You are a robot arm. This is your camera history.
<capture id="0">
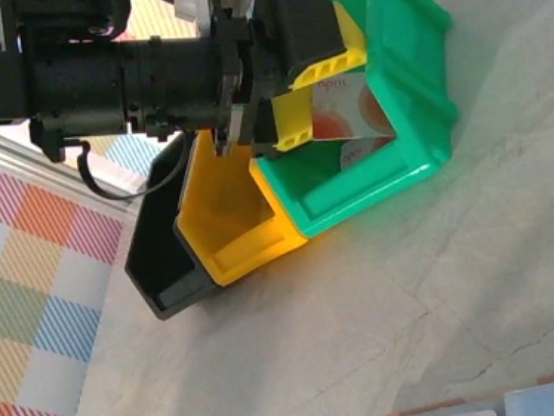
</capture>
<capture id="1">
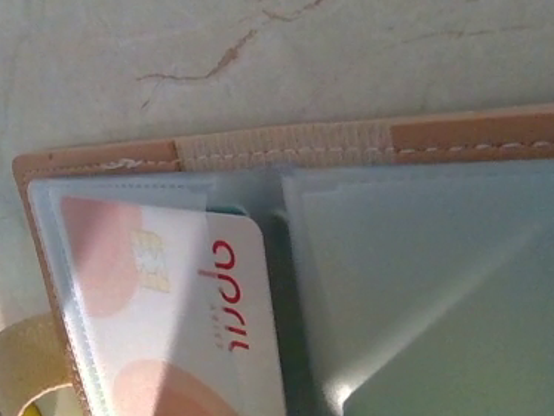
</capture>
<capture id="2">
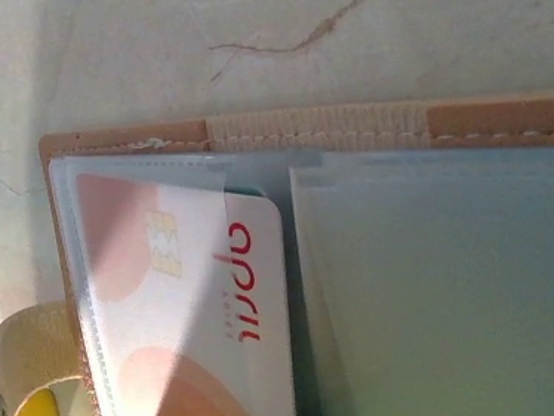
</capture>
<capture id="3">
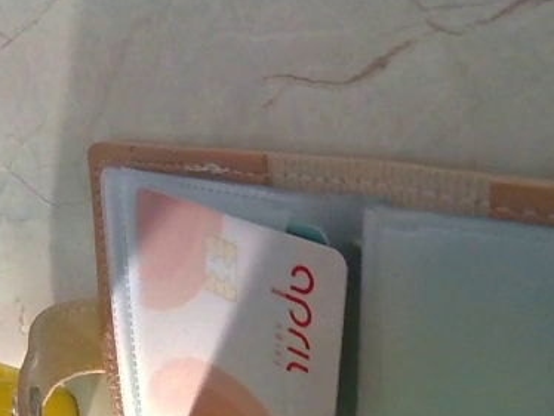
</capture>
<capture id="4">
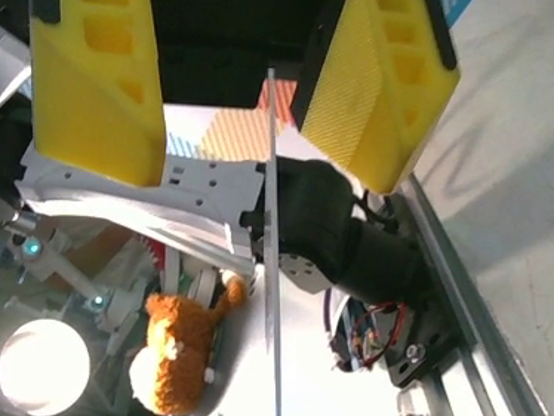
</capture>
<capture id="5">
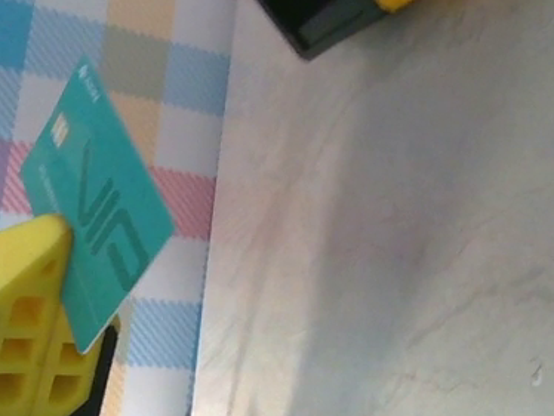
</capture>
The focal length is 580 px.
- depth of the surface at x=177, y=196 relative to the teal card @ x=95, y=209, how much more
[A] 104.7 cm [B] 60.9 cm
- [B]
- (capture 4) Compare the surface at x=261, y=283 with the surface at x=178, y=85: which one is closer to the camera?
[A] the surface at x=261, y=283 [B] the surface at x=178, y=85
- [B]
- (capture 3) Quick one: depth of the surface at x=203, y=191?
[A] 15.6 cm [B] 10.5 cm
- [B]
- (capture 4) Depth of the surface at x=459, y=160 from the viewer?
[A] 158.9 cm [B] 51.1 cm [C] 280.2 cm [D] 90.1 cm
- [B]
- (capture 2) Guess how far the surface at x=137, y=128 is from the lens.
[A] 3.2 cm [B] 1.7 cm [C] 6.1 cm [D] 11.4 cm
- [D]
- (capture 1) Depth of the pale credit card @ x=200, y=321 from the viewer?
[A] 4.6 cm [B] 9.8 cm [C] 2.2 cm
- [B]
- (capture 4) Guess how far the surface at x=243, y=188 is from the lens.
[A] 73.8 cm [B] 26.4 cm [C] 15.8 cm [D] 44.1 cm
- [D]
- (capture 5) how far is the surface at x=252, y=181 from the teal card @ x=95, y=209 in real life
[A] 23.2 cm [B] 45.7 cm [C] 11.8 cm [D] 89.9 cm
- [B]
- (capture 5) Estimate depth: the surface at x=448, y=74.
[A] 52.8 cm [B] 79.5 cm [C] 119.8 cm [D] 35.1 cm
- [D]
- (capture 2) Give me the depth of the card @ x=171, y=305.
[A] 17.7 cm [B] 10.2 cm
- [B]
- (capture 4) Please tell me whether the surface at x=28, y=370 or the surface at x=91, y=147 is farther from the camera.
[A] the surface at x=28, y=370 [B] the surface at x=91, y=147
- [A]
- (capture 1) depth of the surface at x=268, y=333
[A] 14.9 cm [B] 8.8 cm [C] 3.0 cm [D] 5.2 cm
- [B]
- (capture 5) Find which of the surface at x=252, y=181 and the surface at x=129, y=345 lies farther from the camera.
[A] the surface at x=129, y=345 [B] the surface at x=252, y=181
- [A]
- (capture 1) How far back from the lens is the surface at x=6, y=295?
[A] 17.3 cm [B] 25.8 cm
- [A]
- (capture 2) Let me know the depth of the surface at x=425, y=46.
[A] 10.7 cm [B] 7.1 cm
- [B]
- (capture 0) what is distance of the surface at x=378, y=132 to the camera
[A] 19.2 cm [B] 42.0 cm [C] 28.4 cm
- [B]
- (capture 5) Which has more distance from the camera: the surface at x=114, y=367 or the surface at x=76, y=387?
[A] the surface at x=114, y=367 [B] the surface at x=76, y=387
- [A]
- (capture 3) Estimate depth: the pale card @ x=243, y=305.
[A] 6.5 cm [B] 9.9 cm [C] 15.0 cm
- [B]
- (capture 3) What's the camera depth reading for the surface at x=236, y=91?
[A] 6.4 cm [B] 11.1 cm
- [B]
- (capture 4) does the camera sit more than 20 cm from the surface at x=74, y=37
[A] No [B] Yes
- [A]
